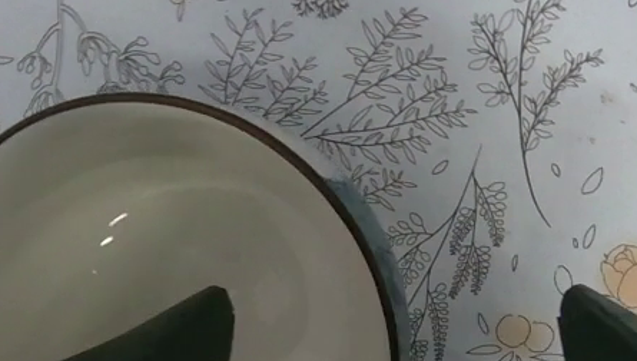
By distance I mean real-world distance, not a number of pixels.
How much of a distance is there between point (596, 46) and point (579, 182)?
39 millimetres

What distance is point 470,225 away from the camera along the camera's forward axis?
0.597ft

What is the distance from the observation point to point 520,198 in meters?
0.18

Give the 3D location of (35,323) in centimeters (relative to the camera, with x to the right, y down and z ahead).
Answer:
(-7.0, 3.6, 16.2)

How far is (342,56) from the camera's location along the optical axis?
7.46 inches

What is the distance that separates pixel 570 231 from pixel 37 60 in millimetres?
176

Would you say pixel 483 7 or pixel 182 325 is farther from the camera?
pixel 483 7

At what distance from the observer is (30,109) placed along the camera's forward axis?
0.709 feet

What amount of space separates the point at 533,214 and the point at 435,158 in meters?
0.03

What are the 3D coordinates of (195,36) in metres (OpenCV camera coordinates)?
(-0.037, -0.044, 0.201)

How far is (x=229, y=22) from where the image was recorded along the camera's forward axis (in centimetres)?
19.8

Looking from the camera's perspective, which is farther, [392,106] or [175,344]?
[392,106]

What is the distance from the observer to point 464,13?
180mm

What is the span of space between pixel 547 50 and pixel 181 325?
125mm

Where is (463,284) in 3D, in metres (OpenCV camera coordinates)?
(0.044, 0.032, 0.183)

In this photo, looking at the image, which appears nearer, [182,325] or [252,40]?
[182,325]

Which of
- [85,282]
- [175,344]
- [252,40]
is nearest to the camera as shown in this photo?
[175,344]

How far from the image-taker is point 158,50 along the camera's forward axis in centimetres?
20.4

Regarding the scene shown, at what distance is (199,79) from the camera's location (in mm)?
201

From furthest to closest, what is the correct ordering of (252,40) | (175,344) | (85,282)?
(252,40), (85,282), (175,344)

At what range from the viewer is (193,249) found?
0.619ft

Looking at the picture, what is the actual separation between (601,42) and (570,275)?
0.07 m

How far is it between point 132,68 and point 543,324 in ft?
0.49
